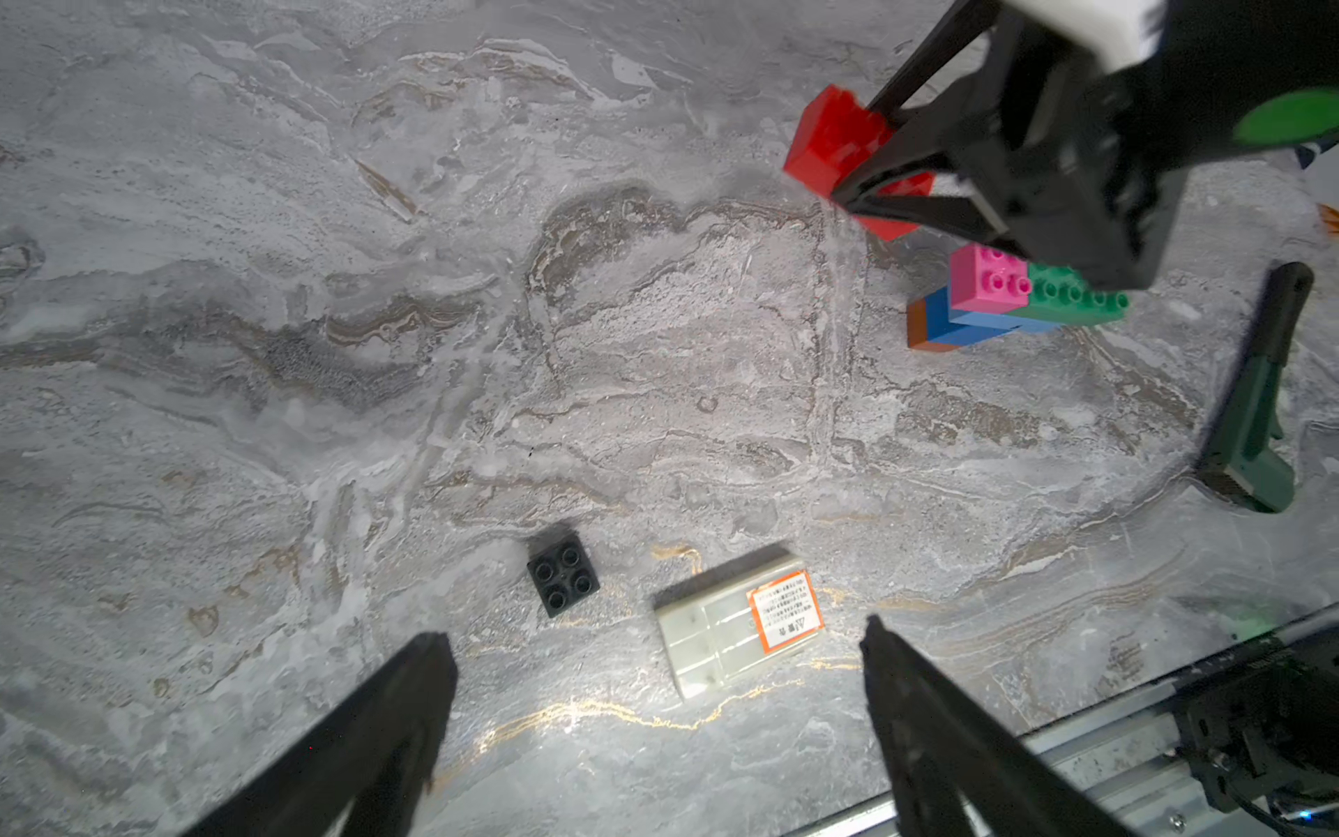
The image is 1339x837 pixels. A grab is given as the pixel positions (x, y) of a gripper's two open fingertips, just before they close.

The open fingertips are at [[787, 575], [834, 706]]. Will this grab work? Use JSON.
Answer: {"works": false, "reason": "finger_hits_object"}

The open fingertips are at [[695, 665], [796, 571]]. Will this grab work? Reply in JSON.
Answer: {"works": false, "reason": "too_narrow"}

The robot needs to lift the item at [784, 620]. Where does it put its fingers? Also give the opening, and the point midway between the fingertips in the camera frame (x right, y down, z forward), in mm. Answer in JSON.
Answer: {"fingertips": [[719, 560], [756, 684]], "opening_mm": 72, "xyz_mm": [48, 131, 290]}

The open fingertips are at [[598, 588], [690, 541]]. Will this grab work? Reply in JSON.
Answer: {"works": false, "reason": "finger_hits_object"}

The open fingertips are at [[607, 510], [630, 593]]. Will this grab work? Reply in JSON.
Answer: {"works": false, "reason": "misses"}

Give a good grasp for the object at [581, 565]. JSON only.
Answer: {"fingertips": [[522, 596], [605, 549]]}

